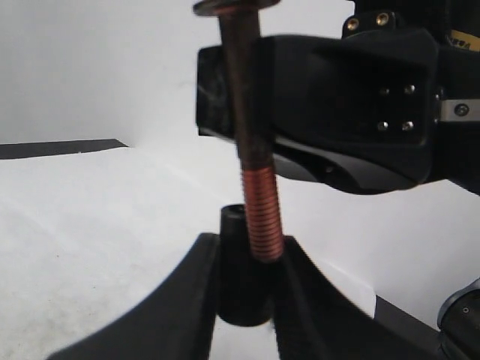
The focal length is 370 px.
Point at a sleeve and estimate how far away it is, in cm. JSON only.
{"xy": [241, 278], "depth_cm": 10.6}
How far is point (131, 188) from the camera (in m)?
0.664
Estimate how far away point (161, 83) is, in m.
0.809
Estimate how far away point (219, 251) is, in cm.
11.0
